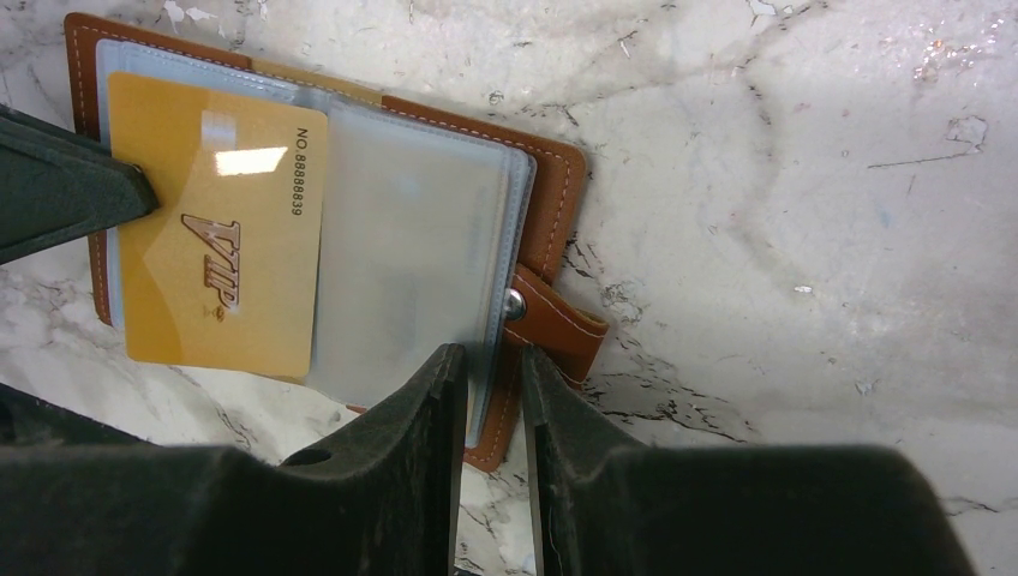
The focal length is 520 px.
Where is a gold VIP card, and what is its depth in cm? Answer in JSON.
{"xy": [227, 150], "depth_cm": 13.9}
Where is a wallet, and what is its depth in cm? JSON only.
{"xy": [556, 327], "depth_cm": 14.0}
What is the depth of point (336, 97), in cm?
13.7
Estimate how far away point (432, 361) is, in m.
0.127
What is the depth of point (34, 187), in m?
0.129
